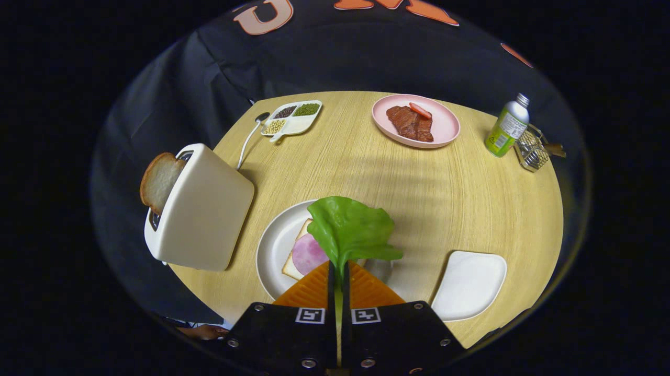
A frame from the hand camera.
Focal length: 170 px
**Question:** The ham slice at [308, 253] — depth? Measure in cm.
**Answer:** 22.3 centimeters

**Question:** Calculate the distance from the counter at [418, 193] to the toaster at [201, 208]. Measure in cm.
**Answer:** 34.9 centimeters

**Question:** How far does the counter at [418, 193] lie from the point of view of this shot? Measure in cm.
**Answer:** 26.6 centimeters

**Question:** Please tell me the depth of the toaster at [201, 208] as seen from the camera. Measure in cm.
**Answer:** 19.8 centimeters

